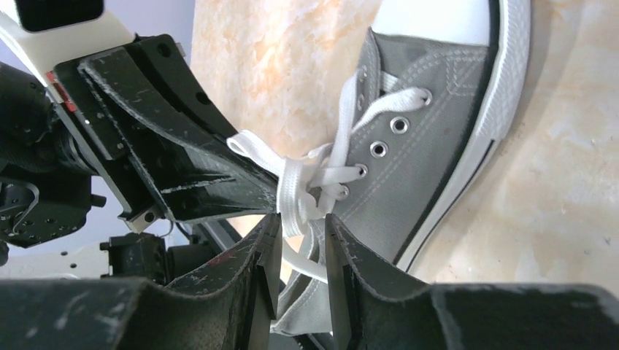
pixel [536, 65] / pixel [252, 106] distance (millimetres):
315
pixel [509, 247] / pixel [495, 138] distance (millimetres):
56
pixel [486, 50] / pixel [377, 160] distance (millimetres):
70
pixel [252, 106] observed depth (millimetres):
403
